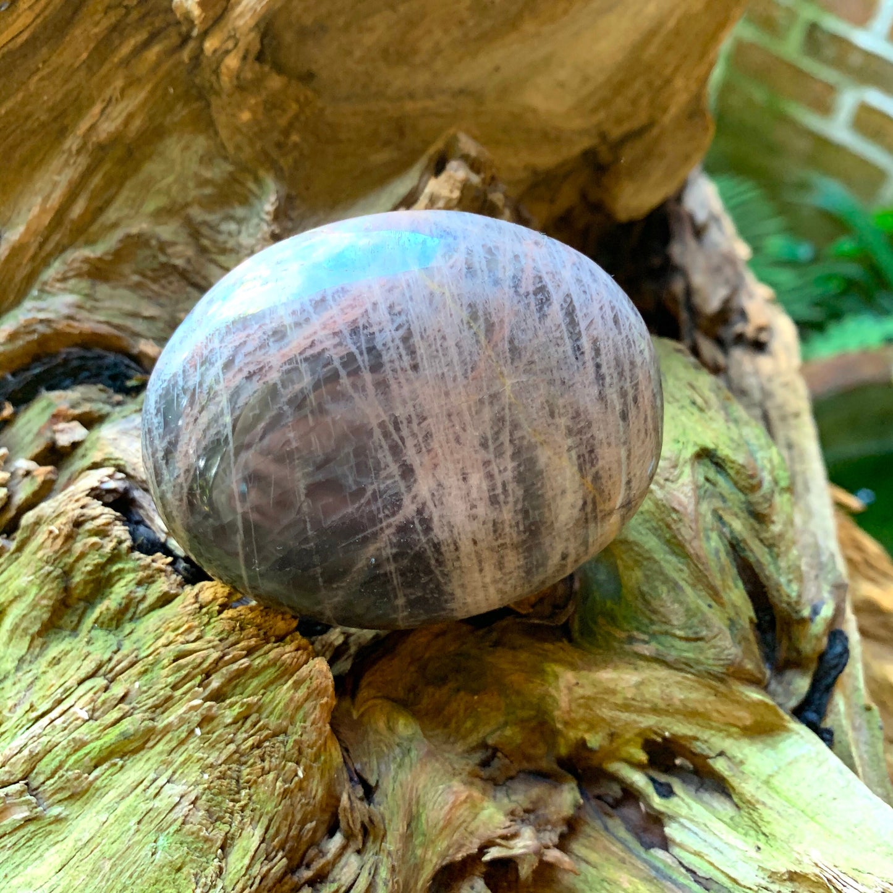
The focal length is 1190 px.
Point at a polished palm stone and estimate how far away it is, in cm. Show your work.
Location: (403, 418)
Edge pixels: (146, 457), (657, 382)
Size in the image = √((657 − 146)² + (457 − 382)²) = 516 px
Real size ≈ 6.8 cm
Depth = focal length × real size / size in the image = 1190 × 6.8 / 516 = 15.7 cm
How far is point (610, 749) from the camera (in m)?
0.18
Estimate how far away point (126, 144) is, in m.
0.21
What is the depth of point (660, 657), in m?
0.19
